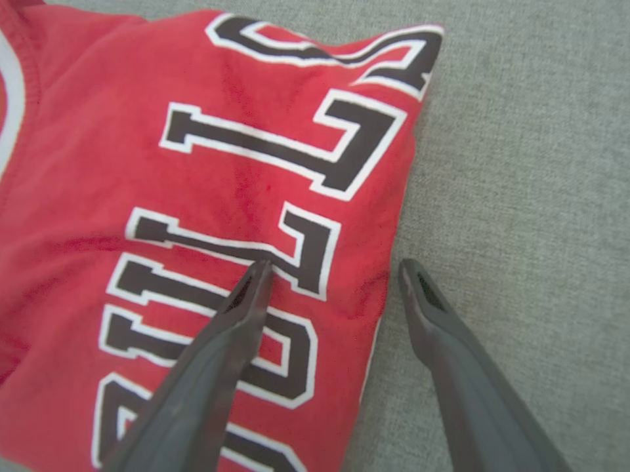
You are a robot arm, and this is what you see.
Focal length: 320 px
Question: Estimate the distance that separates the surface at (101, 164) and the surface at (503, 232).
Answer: 11.9 centimetres

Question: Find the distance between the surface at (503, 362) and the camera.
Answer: 8.6 centimetres

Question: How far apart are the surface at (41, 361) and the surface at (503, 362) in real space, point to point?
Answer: 13.2 centimetres

